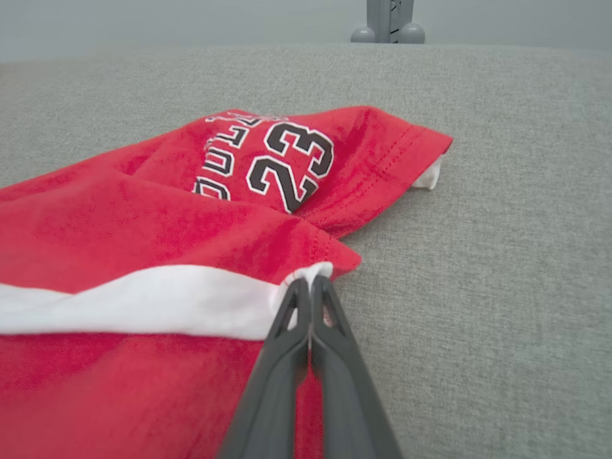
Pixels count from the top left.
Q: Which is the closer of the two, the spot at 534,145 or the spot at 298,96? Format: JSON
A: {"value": "spot at 534,145"}
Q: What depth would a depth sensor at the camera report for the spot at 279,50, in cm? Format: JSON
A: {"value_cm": 27.3}
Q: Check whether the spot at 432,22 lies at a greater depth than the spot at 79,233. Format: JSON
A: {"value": true}
